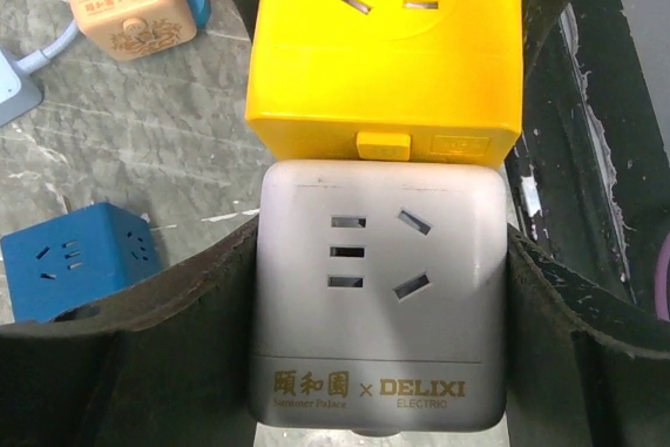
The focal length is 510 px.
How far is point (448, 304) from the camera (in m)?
0.107
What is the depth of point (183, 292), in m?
0.088
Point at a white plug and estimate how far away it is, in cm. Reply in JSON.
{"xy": [379, 359], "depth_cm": 10.4}
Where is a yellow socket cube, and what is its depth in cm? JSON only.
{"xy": [385, 66], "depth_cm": 10.6}
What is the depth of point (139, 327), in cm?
7.0
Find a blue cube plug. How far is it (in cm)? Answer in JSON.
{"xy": [81, 256], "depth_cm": 27.5}
